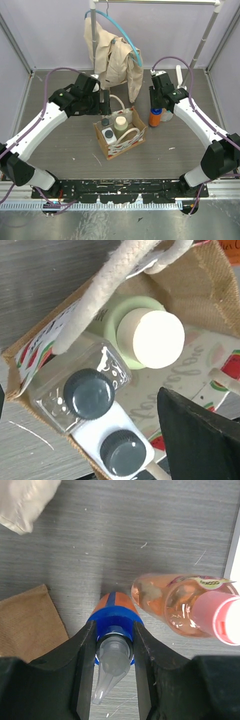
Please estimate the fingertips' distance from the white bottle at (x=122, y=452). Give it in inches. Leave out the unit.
3.5

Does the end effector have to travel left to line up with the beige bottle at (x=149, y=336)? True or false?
False

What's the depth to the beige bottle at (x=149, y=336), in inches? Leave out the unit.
8.7

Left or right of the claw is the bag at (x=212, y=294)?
right

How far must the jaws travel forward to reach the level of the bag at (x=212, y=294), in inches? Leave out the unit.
5.0

